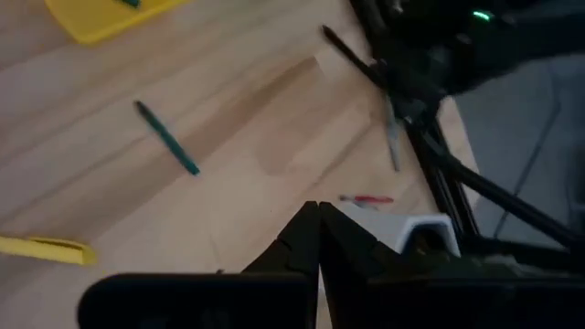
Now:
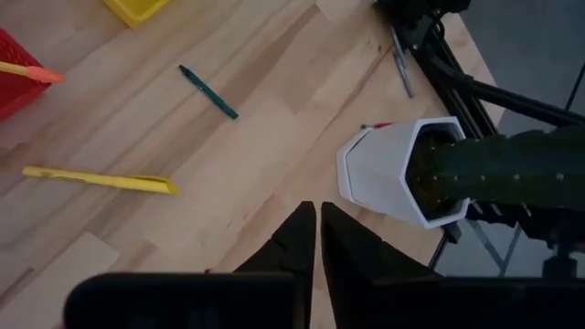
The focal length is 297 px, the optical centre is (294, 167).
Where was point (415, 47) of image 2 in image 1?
[409, 120]
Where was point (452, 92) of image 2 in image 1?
[436, 171]
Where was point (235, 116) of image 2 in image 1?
[195, 171]
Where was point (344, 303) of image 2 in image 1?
on the gripper
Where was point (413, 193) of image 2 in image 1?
hidden
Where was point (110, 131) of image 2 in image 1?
[13, 172]
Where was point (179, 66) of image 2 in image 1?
[136, 101]
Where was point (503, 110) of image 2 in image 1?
[478, 196]
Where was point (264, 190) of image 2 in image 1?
[215, 265]
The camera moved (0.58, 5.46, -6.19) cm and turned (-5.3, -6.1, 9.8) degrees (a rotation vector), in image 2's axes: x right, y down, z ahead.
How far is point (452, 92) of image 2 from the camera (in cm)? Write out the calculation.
In image 1: (436, 171)
Lens distortion: small
Corrected for the turn = (436, 171) rotated by (5.3, 6.1, -9.8) degrees = (474, 114)
Shift in x = 474 - 452 = 22 px
Pixels from centre = 474 - 294 = 180 px
Depth = (focal length * move right - pixels from centre * move ahead) / shift = (297 * 0.58 - 180 * (-6.19)) / 22 = (172.26 - (-1114.2)) / 22 = 1286.46 / 22 = 58.5 cm
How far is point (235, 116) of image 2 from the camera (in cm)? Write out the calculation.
In image 1: (195, 171)
Lens distortion: small
Corrected for the turn = (195, 171) rotated by (5.3, 6.1, -9.8) degrees = (229, 158)
Shift in y = 158 - 116 = 42 px
Pixels from centre = 158 - 167 = -9 px
Depth = (focal length * move down - pixels from centre * move ahead) / shift = (297 * 5.46 - (-9) * (-6.19)) / 42 = (1621.62 - 55.71) / 42 = 1565.91 / 42 = 37.3 cm
